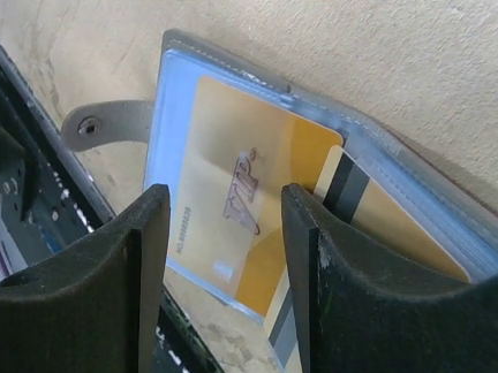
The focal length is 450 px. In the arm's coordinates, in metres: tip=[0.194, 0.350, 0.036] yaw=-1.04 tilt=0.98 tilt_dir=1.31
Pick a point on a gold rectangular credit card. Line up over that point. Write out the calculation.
Gold rectangular credit card: at (248, 146)
Where the gripper would land: (250, 183)
Offset right in the picture ≈ 0.000 m
Offset up in the picture ≈ 0.014 m
Picture right, in the arm's axes = (cos(yaw), sin(yaw)) = (cos(-1.04), sin(-1.04)) = (0.506, -0.862)
Picture up, in the arm's axes = (-sin(yaw), cos(yaw)) = (0.862, 0.506)
Move = offset right × picture right + offset up × picture up = 0.000 × (0.506, -0.862) + 0.014 × (0.862, 0.506) = (0.012, 0.007) m
New position = tip + move = (0.194, 0.350) + (0.012, 0.007) = (0.206, 0.357) m
Length of the move = √(0.012² + 0.007²) = 0.014 m
Already lined up (within 0.02 m)? 0.014 < 0.02, so yes
